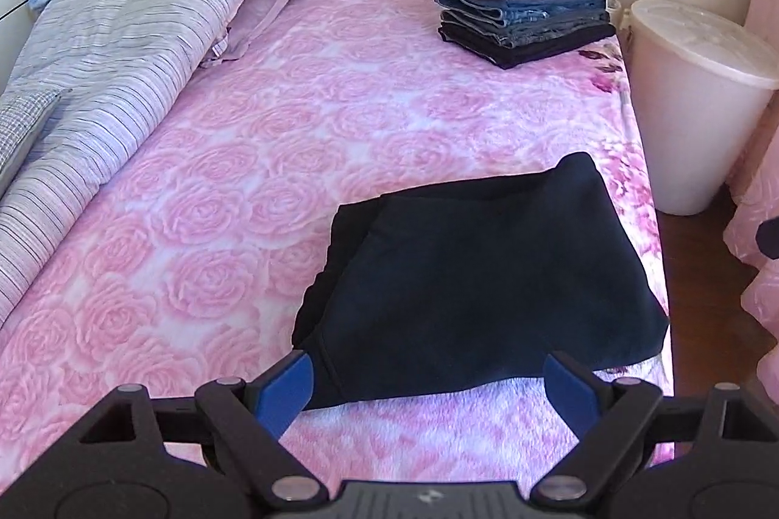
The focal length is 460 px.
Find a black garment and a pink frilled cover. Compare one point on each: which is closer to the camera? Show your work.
Black garment: pixel (449, 287), depth ≈ 42.3 cm
Pink frilled cover: pixel (179, 281), depth ≈ 48.1 cm
Compare the depths: 42.3 < 48.1
Closer: black garment
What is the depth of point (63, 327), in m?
0.438
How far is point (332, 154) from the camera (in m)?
0.593
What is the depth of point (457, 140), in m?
0.605
